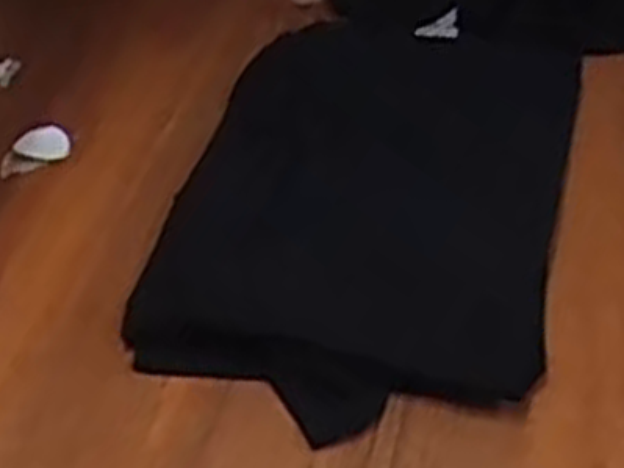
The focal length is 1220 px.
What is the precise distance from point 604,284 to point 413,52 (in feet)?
1.31

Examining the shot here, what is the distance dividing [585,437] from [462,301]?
162 mm

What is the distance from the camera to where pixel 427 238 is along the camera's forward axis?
1.17 m

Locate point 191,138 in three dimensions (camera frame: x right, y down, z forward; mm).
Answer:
(-135, -107, 1363)

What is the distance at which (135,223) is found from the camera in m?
1.27

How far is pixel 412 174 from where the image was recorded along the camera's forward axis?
1322 millimetres

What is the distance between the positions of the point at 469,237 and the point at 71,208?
42.3 centimetres

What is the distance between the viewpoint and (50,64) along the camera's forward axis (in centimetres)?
151.6

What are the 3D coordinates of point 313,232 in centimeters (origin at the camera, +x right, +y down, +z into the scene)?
(0.1, -0.1, 116.4)

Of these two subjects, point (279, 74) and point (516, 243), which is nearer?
point (516, 243)

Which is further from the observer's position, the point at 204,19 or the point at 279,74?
the point at 204,19

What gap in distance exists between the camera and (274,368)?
43.38 inches

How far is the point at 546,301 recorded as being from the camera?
1169mm

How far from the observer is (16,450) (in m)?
1.05

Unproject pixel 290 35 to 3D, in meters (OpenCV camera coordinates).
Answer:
(-0.026, -0.237, 1.465)

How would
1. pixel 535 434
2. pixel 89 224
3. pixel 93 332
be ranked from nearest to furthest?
pixel 535 434
pixel 93 332
pixel 89 224

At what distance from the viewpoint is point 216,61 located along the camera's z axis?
5.104ft

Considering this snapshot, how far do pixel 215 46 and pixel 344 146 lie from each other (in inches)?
15.78

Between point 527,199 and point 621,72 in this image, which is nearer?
point 527,199

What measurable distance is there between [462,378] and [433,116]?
0.42m

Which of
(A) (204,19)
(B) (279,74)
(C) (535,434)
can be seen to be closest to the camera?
(C) (535,434)

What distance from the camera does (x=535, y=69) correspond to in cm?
146.1
